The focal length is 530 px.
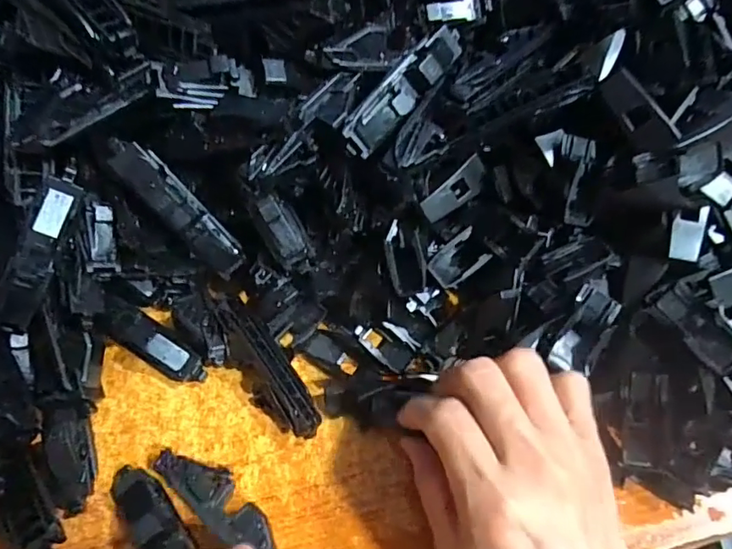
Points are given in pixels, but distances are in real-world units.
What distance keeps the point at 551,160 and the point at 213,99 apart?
0.520 ft

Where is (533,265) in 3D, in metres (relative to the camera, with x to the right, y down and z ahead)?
(0.080, -0.004, 0.253)

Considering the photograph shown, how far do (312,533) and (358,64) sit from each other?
0.697 feet

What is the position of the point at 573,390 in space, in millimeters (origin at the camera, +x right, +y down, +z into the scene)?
(81, 45, 205)

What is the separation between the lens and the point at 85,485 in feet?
0.796

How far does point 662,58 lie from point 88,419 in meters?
0.324

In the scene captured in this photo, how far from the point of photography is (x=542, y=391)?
20.1 centimetres

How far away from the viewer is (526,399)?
199 mm

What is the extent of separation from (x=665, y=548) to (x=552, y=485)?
10.1 cm

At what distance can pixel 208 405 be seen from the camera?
26.3cm

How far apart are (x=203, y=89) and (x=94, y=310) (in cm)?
12.1

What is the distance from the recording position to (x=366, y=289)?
0.270 metres

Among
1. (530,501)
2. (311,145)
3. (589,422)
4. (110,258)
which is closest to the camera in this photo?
(530,501)

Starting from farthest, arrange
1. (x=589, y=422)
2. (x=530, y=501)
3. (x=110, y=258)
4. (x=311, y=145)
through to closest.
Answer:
(x=110, y=258), (x=311, y=145), (x=589, y=422), (x=530, y=501)

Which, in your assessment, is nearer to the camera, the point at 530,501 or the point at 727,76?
the point at 530,501

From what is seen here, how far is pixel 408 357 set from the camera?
0.272 m

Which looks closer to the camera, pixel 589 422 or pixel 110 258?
pixel 589 422

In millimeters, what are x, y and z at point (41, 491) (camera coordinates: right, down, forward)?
(-138, 93, 225)

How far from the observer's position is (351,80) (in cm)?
24.1

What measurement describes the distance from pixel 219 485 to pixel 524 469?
0.445 ft

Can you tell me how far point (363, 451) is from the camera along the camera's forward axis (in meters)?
0.252

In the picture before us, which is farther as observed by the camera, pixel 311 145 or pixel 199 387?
pixel 199 387

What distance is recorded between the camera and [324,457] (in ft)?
0.824
